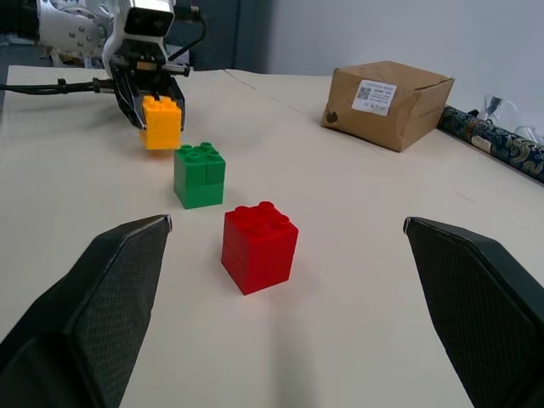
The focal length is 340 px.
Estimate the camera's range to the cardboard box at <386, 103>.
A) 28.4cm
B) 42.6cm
B) 42.6cm
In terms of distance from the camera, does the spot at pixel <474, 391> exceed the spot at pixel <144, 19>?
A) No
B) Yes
A) No
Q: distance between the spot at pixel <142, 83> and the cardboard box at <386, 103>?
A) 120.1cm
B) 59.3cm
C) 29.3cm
C) 29.3cm
